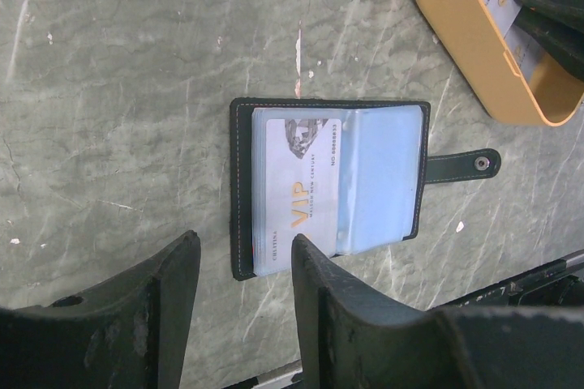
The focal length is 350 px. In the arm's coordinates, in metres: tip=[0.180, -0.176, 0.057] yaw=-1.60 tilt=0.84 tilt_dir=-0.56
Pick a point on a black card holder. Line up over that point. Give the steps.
Black card holder: at (474, 165)
Going straight down, the gripper lands at: (202, 212)
Error right in the picture ≈ 0.226 m
Error up in the picture ≈ 0.020 m
Picture right, in the arm's axes = (cos(yaw), sin(yaw)) = (cos(-1.60), sin(-1.60)) = (-0.029, -1.000)
Picture up, in the arm's axes = (-sin(yaw), cos(yaw)) = (1.000, -0.029)
Move = error right × picture right + error up × picture up = 0.226 × (-0.029, -1.000) + 0.020 × (1.000, -0.029) = (0.013, -0.227) m
Target = tip + move = (0.180, -0.176) + (0.013, -0.227) = (0.193, -0.403) m
Length of the move = √(0.013² + (-0.227)²) = 0.227 m
Lined up to begin with (within 0.02 m)? 0.227 ≥ 0.02, so no
